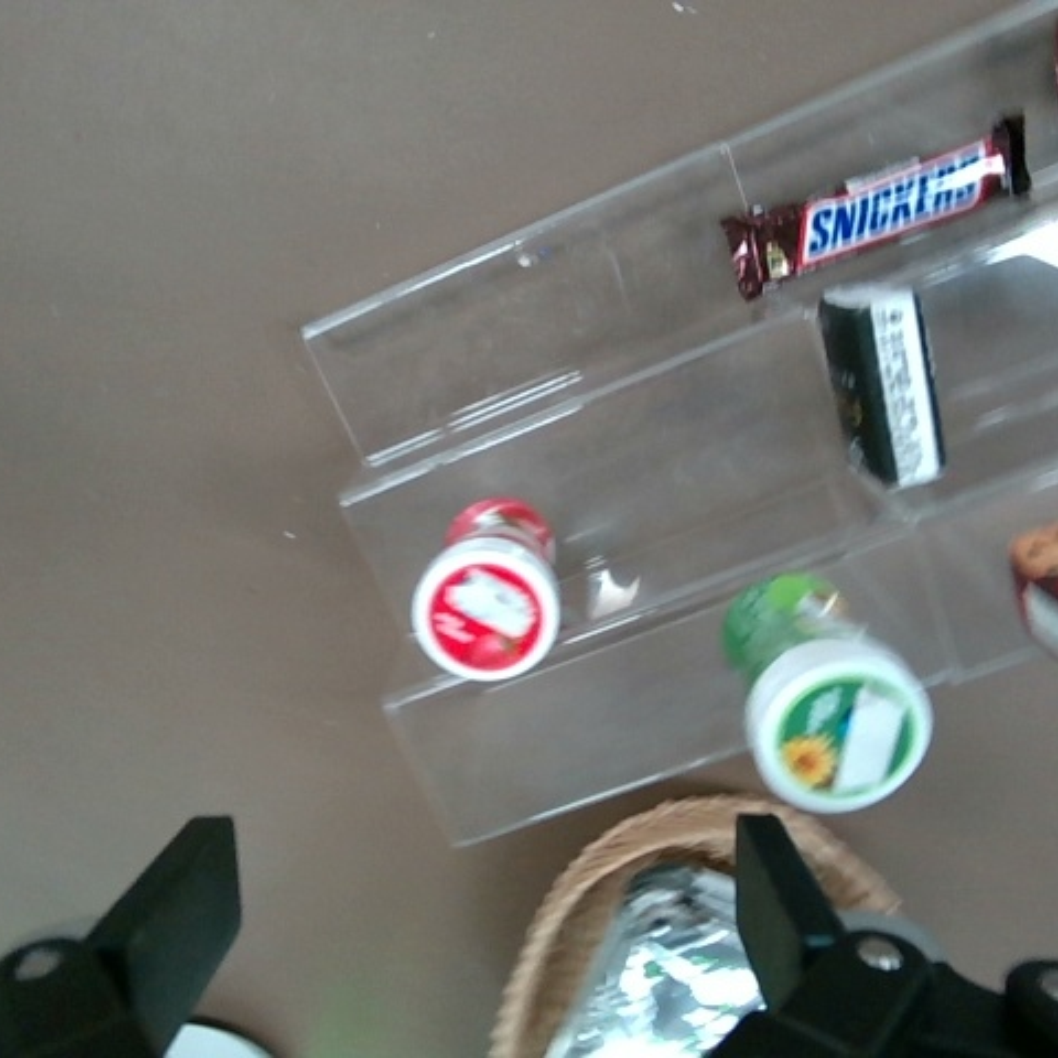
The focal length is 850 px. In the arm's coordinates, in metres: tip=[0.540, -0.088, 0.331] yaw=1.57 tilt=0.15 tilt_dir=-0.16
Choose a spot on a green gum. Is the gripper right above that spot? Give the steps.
Green gum: pixel (832, 713)
Spot straight below the gripper: (537, 493)
Gap right in the image: about 0.097 m
Gap up in the image: about -0.037 m
Image right, in the arm's axes = (cos(yaw), sin(yaw)) = (cos(1.57), sin(1.57)) = (0.001, 1.000)
Image up, in the arm's axes = (-sin(yaw), cos(yaw)) = (-1.000, 0.001)
Move = gap right * image right + gap up * image up = 0.097 * (0.001, 1.000) + (-0.037) * (-1.000, 0.001) = (0.037, 0.097) m
Target = tip + move = (0.540, -0.088) + (0.037, 0.097) = (0.577, 0.009) m
Length of the move = sqrt(0.037^2 + 0.097^2) = 0.104 m
Lined up (within 0.02 m)? 0.104 >= 0.02, so no
